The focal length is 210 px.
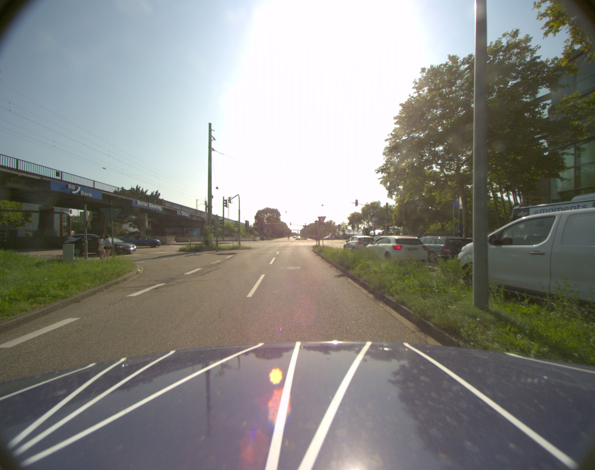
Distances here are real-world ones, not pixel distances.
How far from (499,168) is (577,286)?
21.2 m

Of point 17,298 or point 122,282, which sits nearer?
point 17,298

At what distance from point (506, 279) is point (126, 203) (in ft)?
123

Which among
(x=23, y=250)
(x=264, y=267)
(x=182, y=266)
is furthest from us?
(x=23, y=250)

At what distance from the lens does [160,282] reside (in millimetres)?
7750

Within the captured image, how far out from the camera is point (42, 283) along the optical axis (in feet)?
19.4

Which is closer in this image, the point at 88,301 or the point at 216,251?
the point at 88,301

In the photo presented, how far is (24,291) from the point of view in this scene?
521cm

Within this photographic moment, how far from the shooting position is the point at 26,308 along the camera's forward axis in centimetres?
448

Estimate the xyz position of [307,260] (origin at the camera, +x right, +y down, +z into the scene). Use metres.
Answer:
(0.58, 1.47, 13.54)

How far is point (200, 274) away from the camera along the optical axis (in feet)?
30.3

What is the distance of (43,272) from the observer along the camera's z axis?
767cm

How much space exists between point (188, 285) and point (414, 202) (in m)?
50.2

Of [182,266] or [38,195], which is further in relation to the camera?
[38,195]

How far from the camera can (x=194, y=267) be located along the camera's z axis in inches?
436

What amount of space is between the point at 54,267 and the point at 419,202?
52.6 m

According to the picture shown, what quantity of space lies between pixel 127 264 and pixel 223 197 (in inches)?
1849

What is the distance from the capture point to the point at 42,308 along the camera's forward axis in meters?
4.55

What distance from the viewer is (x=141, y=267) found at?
37.4 ft

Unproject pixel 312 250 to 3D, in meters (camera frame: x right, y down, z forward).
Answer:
(1.39, 1.36, 20.90)

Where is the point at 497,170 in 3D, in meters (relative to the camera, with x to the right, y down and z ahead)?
(16.02, -5.35, 16.84)

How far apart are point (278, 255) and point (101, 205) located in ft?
86.7

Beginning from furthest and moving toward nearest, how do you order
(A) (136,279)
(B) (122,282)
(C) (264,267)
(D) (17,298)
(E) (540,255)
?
(C) (264,267), (A) (136,279), (B) (122,282), (D) (17,298), (E) (540,255)
